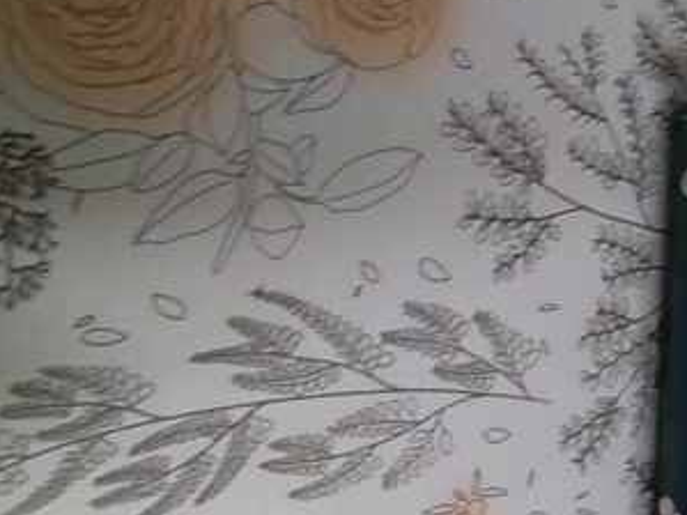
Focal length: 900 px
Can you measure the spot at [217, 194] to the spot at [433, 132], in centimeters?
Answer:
4.0 centimeters
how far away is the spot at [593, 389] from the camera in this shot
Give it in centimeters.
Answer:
18.4 centimeters
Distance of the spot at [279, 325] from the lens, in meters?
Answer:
0.147 meters
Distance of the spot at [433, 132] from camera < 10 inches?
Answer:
yes
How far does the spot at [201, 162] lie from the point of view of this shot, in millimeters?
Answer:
139 millimeters
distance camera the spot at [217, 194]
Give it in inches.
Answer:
5.5 inches
